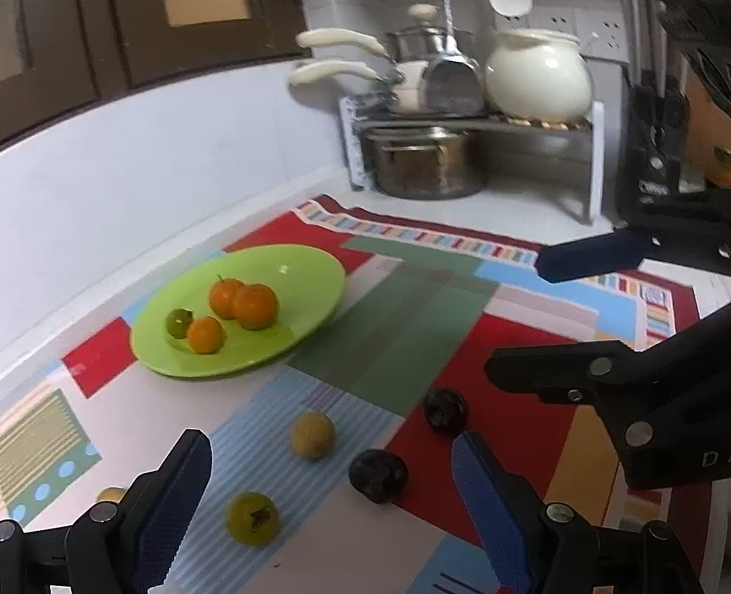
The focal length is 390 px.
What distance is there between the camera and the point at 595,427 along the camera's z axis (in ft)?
0.662

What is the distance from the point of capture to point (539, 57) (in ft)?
1.218

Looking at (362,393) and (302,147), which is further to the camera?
(302,147)

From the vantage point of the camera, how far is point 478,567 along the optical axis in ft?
0.477

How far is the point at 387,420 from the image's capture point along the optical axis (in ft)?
0.765

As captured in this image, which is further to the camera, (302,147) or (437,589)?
(302,147)

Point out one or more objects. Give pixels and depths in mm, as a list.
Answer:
- yellow-green fruit [253, 519]: 158 mm
- white teapot [537, 76]: 384 mm
- tan fruit [312, 436]: 204 mm
- green plate [311, 279]: 374 mm

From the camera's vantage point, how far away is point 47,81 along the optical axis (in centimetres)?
27.7

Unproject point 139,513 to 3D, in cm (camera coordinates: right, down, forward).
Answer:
(-4.8, 4.6, 6.3)

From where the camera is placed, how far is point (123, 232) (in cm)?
36.2

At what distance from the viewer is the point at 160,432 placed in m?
0.239

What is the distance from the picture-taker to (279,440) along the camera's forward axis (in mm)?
227

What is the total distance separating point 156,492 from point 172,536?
12 millimetres

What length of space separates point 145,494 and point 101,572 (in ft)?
0.086

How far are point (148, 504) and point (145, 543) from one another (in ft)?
0.034

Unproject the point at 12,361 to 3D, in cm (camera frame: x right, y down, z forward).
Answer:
(-35.9, 5.6, 26.7)

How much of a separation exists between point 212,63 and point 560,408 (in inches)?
22.91

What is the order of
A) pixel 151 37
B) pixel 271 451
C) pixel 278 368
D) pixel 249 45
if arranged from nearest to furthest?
pixel 271 451 < pixel 278 368 < pixel 151 37 < pixel 249 45
